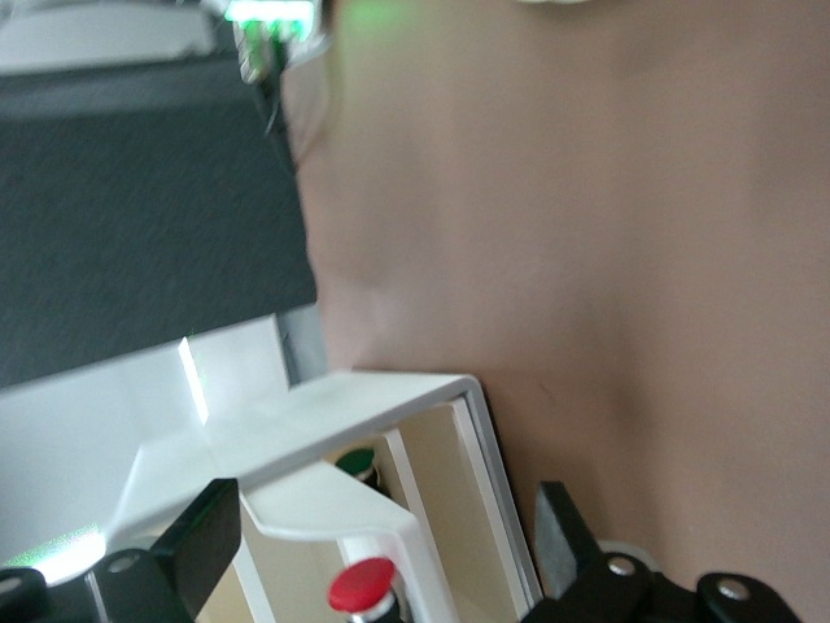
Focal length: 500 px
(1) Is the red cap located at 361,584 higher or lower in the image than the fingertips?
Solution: lower
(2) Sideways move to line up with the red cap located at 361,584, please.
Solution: 0.8 inches to the left
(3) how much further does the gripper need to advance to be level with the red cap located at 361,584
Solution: about 3.9 inches
